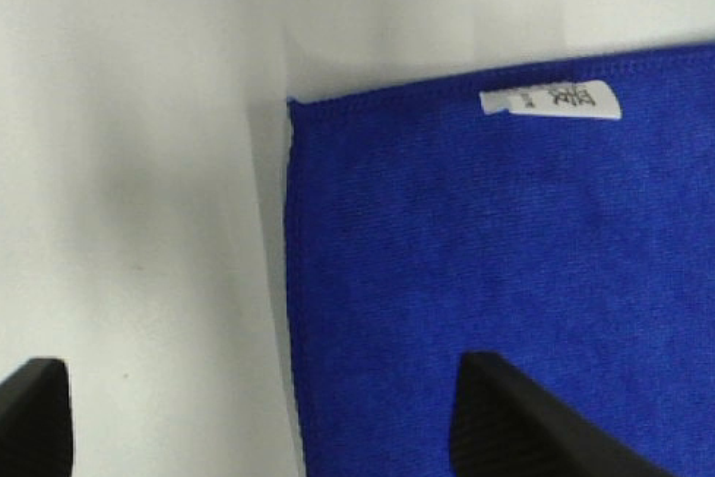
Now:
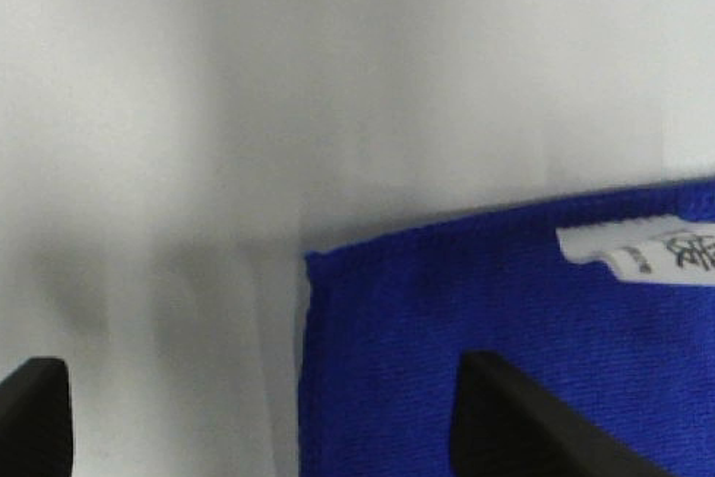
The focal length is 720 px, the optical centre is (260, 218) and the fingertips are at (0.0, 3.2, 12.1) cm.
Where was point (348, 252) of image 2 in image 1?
[320, 105]
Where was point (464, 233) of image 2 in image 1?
[409, 96]
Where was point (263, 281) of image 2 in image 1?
[256, 123]
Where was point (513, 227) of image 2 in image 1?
[447, 92]
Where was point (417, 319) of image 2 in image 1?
[375, 165]
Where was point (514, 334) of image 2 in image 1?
[448, 176]
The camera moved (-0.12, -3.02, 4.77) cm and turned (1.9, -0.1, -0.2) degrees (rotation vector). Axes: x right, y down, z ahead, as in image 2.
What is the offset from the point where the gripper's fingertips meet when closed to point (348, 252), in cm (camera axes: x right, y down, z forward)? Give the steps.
Match in image 1: (320, 105)
Lens distortion: small
Corrected for the turn = (320, 105) rotated by (-1.9, 0.1, 0.2) degrees = (321, 130)
Shift in y = 130 - 252 = -122 px
Pixels from centre = 130 - 218 = -88 px
Depth = (focal length * move down - pixels from centre * move ahead) / shift = (720 * (-3.02) - (-88) * 4.77) / (-122) = (-2174.4 - (-419.76)) / (-122) = -1754.64 / (-122) = 14.4 cm
Right of the camera = (x - centre x) * depth / focal length = (348 - 260) * 14.4 / 720 = 1.8 cm
Down from the camera = (y - centre y) * depth / focal length = (252 - 218) * 14.4 / 720 = 0.7 cm
From the fingertips = (right, down, depth) - fingertips = (1.8, 0.7, 14.4) - (0.0, 3.2, 12.1) = (1.8, -2.5, 2.3) cm
Is that point where the fingertips would close? no
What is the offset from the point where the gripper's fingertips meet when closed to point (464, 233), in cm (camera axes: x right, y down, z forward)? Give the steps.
Match in image 1: (409, 96)
Lens distortion: small
Corrected for the turn = (409, 96) rotated by (-1.9, 0.1, 0.2) degrees = (410, 121)
Shift in y = 121 - 233 = -112 px
Pixels from centre = 121 - 218 = -97 px
Depth = (focal length * move down - pixels from centre * move ahead) / shift = (720 * (-3.02) - (-97) * 4.77) / (-112) = (-2174.4 - (-462.69)) / (-112) = -1711.71 / (-112) = 15.3 cm
Right of the camera = (x - centre x) * depth / focal length = (464 - 260) * 15.3 / 720 = 4.3 cm
Down from the camera = (y - centre y) * depth / focal length = (233 - 218) * 15.3 / 720 = 0.3 cm
From the fingertips = (right, down, depth) - fingertips = (4.3, 0.3, 15.3) - (0.0, 3.2, 12.1) = (4.3, -2.9, 3.2) cm
Is that point where the fingertips would close? no
